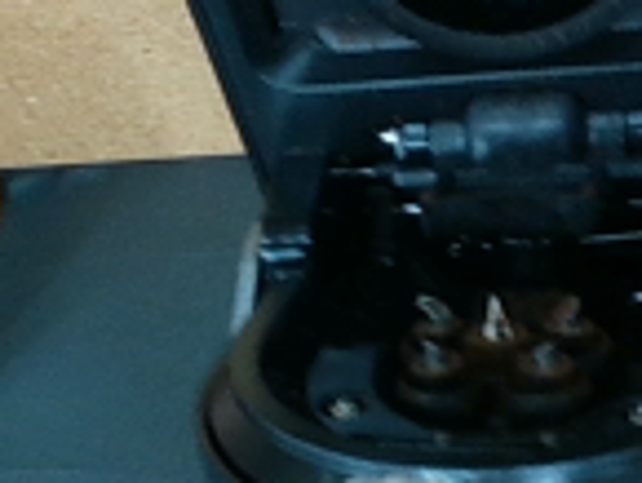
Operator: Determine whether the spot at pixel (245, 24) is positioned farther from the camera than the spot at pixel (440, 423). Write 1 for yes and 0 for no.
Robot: 1
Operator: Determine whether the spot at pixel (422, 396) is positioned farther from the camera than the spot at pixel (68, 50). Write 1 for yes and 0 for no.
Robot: 0
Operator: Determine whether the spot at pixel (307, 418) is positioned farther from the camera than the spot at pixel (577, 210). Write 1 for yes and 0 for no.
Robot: 0
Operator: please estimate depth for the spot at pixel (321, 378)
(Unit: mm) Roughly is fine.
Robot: 242
